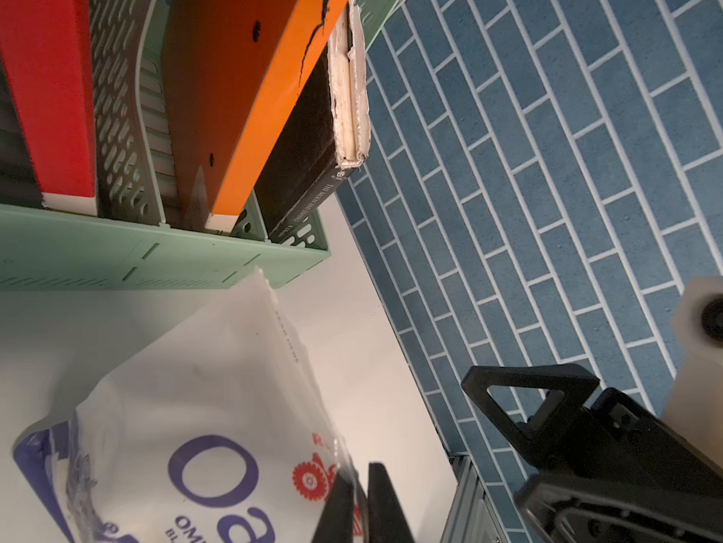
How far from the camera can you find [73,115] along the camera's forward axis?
122 mm

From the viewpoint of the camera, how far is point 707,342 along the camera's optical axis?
0.463 feet

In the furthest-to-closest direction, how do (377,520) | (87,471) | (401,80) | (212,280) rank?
(401,80)
(212,280)
(87,471)
(377,520)

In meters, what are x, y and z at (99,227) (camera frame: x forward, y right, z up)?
(0.166, -0.135, 0.021)

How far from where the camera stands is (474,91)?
1.582 feet

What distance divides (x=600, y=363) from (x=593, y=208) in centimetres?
21.6

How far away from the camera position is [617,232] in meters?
0.436

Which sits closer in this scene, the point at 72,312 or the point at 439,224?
the point at 72,312

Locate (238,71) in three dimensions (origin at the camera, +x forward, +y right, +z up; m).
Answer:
(0.168, -0.063, 0.095)

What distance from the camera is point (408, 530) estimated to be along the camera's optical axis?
6.6cm

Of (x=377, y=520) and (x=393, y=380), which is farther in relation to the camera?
(x=393, y=380)

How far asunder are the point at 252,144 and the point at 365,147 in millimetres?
62

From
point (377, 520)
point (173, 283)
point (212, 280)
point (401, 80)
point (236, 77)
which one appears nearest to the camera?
point (377, 520)

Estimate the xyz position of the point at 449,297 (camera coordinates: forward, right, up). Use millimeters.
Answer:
(553, 153, -45)

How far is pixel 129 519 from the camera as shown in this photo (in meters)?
0.118

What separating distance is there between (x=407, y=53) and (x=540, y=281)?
39.4 centimetres

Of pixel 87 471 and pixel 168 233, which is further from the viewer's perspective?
pixel 168 233

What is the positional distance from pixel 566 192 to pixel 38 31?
0.521 m

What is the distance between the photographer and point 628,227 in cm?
43.0

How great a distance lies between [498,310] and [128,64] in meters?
0.519

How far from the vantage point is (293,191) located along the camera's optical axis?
220 millimetres

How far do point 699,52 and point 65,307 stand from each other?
0.655 meters

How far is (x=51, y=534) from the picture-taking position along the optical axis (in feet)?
0.557
